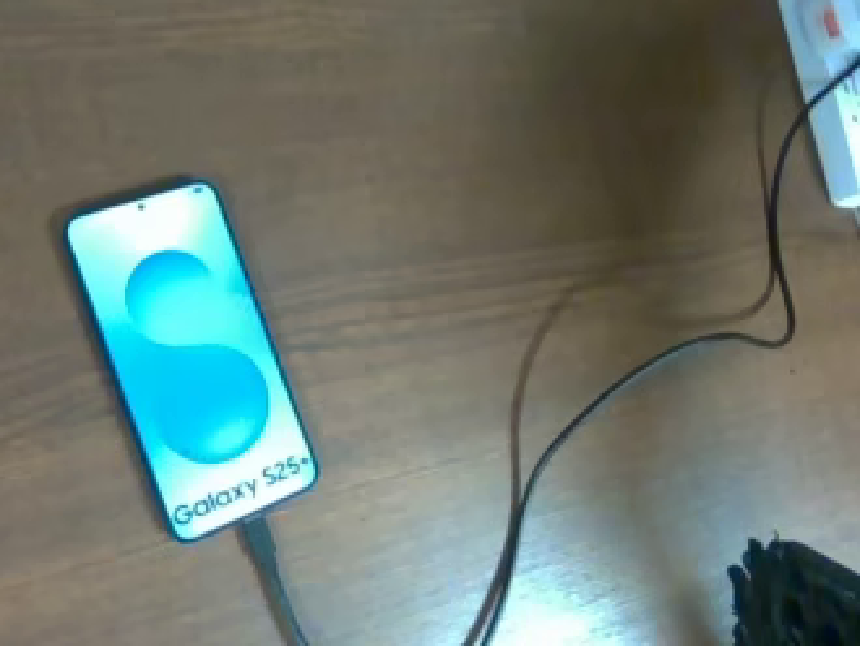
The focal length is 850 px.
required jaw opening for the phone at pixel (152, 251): 7cm.
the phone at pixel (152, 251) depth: 40cm.
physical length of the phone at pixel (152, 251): 16cm.
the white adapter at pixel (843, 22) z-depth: 56cm.
